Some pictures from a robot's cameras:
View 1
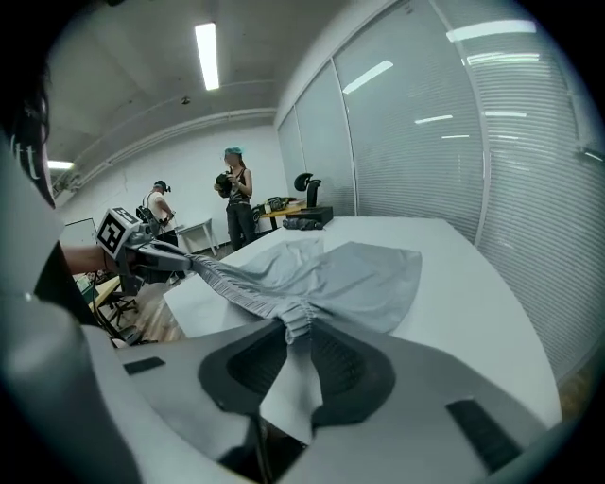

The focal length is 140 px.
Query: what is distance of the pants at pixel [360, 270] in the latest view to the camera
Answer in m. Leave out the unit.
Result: 0.32
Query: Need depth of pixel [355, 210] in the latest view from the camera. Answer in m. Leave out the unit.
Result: 1.47
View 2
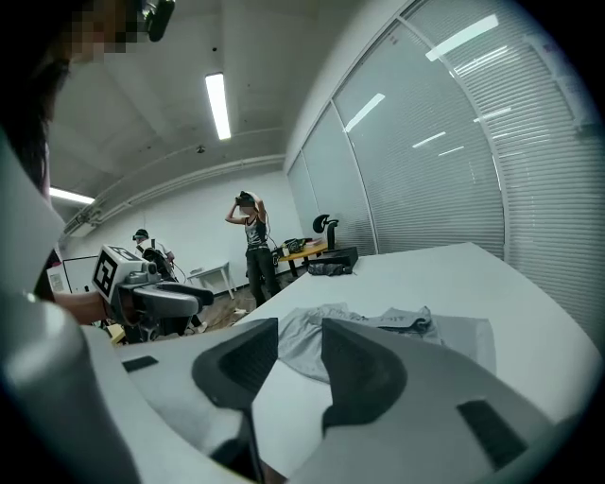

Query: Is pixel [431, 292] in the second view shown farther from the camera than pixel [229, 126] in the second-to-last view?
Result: No.
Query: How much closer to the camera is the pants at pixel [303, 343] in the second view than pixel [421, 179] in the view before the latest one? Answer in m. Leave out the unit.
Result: 0.43
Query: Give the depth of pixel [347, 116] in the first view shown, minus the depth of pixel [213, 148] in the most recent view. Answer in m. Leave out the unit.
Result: -1.49
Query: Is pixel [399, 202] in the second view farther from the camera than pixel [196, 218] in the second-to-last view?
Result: No.
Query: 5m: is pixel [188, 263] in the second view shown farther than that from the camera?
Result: No.
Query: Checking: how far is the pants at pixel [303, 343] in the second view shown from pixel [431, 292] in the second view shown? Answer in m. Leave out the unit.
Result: 0.40
